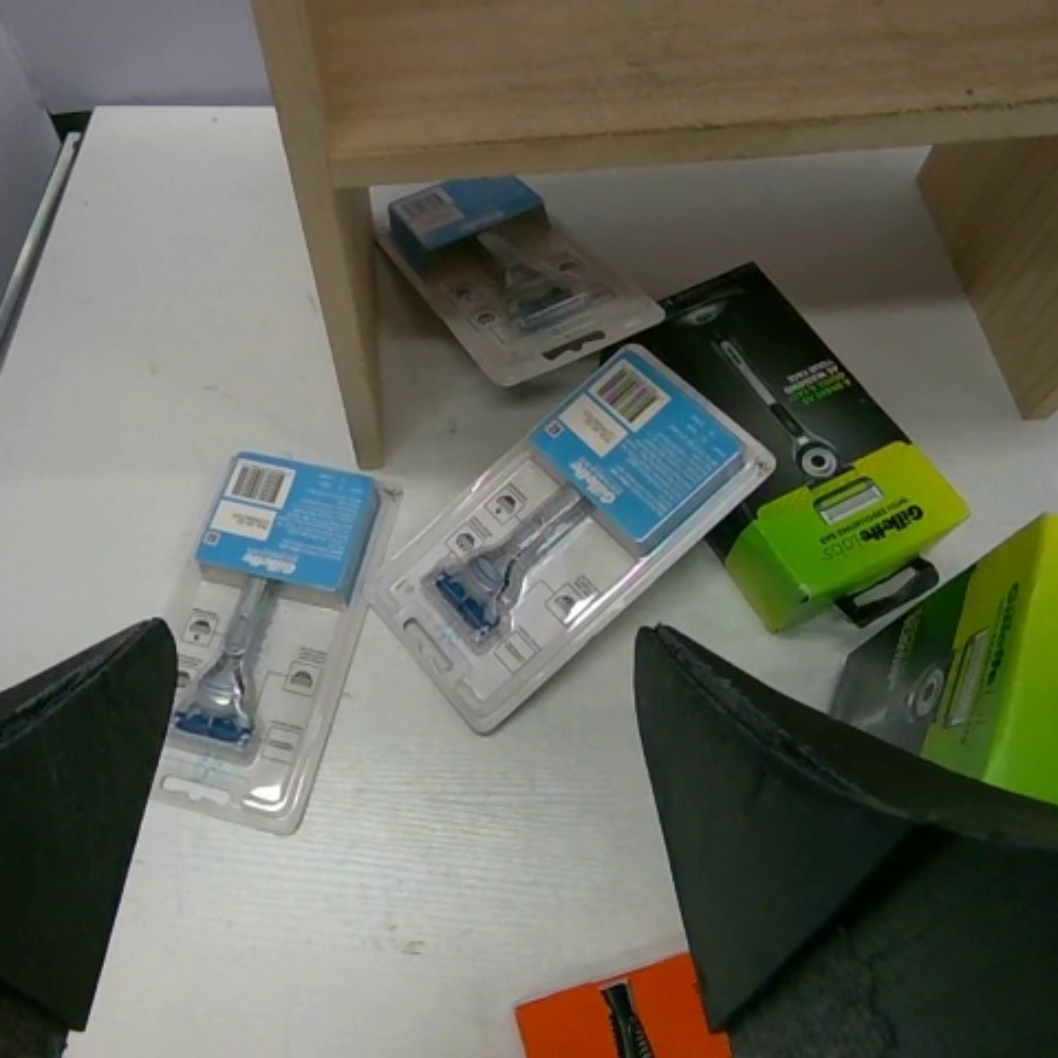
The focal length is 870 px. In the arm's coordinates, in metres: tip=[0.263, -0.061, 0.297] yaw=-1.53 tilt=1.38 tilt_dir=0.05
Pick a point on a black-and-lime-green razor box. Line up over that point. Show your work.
Black-and-lime-green razor box: at (1006, 677)
Going straight down, the gripper lands at: (449, 868)
Error right in the picture ≈ 0.165 m
Error up in the picture ≈ 0.029 m
Picture right, in the arm's axes = (cos(yaw), sin(yaw)) = (cos(-1.53), sin(-1.53)) = (0.041, -0.999)
Picture up, in the arm's axes = (-sin(yaw), cos(yaw)) = (0.999, 0.041)
Move = error right × picture right + error up × picture up = 0.165 × (0.041, -0.999) + 0.029 × (0.999, 0.041) = (0.036, -0.164) m
Target = tip + move = (0.263, -0.061) + (0.036, -0.164) = (0.299, -0.225) m
Length of the move = √(0.036² + (-0.164)²) = 0.168 m
Lined up to begin with (within 0.02 m)? 0.168 ≥ 0.02, so no
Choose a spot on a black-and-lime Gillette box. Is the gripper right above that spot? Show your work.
Black-and-lime Gillette box: at (840, 527)
Going straight down, the gripper lands at: (449, 868)
Error right in the picture ≈ 0.188 m
Error up in the picture ≈ 0.147 m
Picture right, in the arm's axes = (cos(yaw), sin(yaw)) = (cos(-1.53), sin(-1.53)) = (0.041, -0.999)
Picture up, in the arm's axes = (-sin(yaw), cos(yaw)) = (0.999, 0.041)
Move = error right × picture right + error up × picture up = 0.188 × (0.041, -0.999) + 0.147 × (0.999, 0.041) = (0.155, -0.182) m
Target = tip + move = (0.263, -0.061) + (0.155, -0.182) = (0.418, -0.243) m
Length of the move = √(0.155² + (-0.182)²) = 0.239 m
Lined up (within 0.02 m)? 0.239 ≥ 0.02, so no
